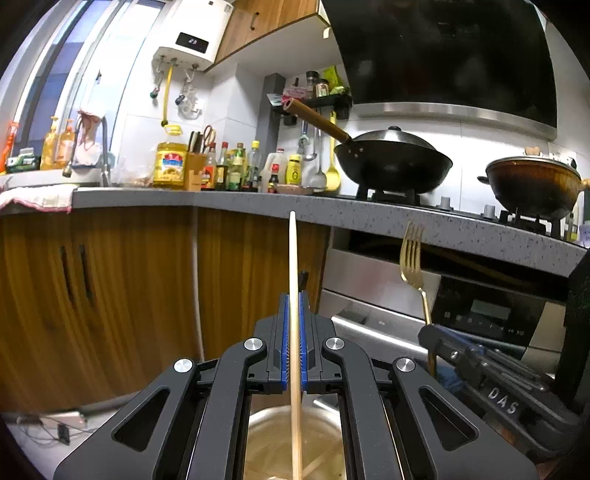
how far away is the spot at pixel <374, 289> from the spot at pixel <132, 321>
In metres, please.
=> 0.684m.
how far away is the spot at pixel <451, 109> from the spot at pixel <253, 88>
In metres, please.
=> 1.013m.
how far away is the spot at pixel <237, 301> from the spot at pixel <180, 322>
In metres, please.
=> 0.302m.
How far back from the lens is the spot at pixel <254, 139>? In metres, please.
=> 1.150m.
How far from the camera would you say the spot at pixel <253, 88> is? In metres, please.
=> 1.052m.
From the camera's point of view, is the spot at pixel <180, 322> or the spot at pixel <132, 321> farther away?
=> The spot at pixel <180, 322>.
Between the spot at pixel <374, 289> and the spot at pixel <451, 109>, how much farther out is the latter? In metres, please.
=> 0.241m.
Tell me the distance from the viewpoint to the spot at pixel <237, 301>. In metres, please.
=> 0.575m.
